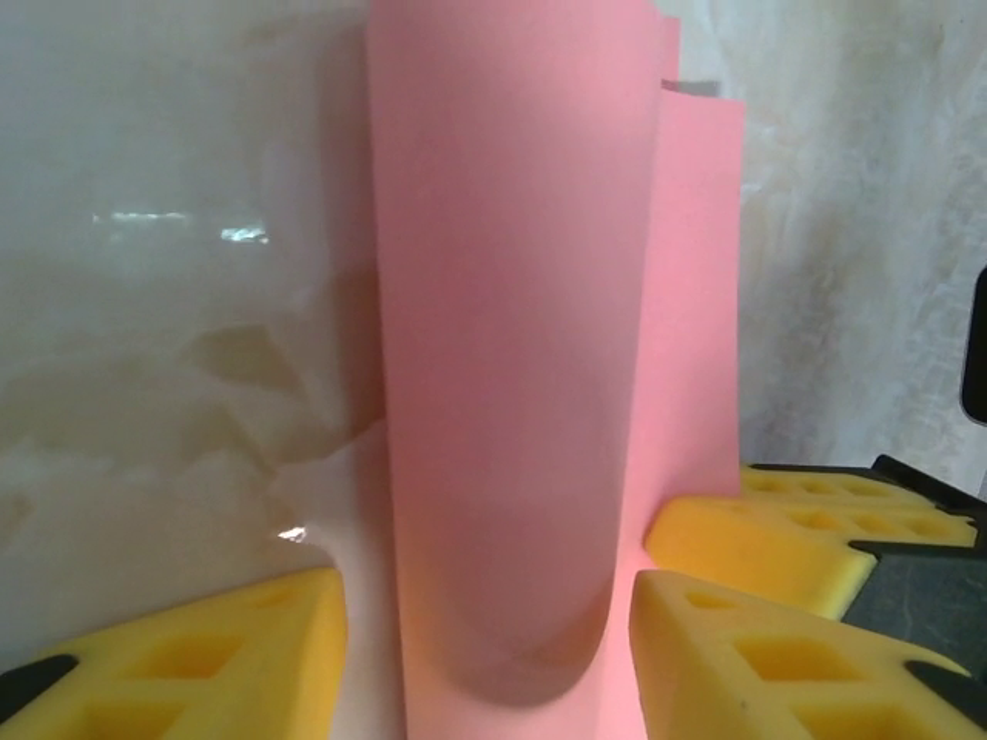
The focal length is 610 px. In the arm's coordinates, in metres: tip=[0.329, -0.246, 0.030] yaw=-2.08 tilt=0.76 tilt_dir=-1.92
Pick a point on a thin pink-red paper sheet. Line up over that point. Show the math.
Thin pink-red paper sheet: at (560, 191)
Where the gripper would land: (488, 596)
Error right in the image: about 0.007 m
Error up in the image: about 0.060 m
Image right, in the arm's axes = (cos(yaw), sin(yaw)) = (cos(-2.08), sin(-2.08)) = (-0.487, -0.873)
Image up, in the arm's axes = (-sin(yaw), cos(yaw)) = (0.873, -0.487)
Move = error right * image right + error up * image up = 0.007 * (-0.487, -0.873) + 0.060 * (0.873, -0.487) = (0.049, -0.035) m
Target = tip + move = (0.329, -0.246) + (0.049, -0.035) = (0.378, -0.281) m
Distance to move = sqrt(0.049^2 + (-0.035)^2) = 0.060 m
Lined up to begin with (within 0.02 m)? 0.060 >= 0.02, so no
